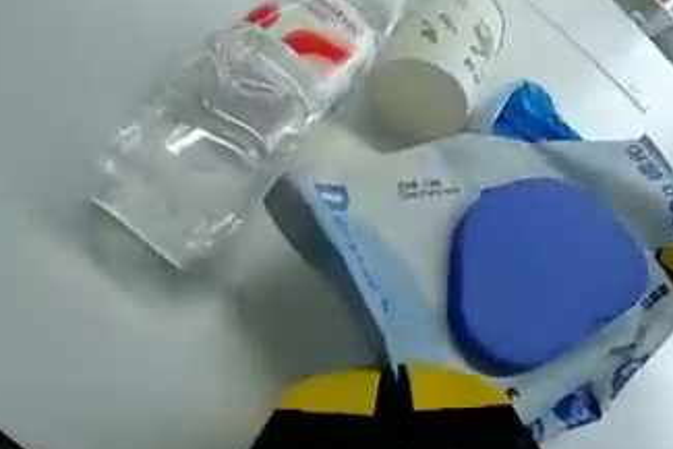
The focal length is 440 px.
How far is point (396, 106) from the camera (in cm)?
22.3
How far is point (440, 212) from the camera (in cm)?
15.7
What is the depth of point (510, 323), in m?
0.144
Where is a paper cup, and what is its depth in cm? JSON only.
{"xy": [433, 63], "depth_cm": 19.9}
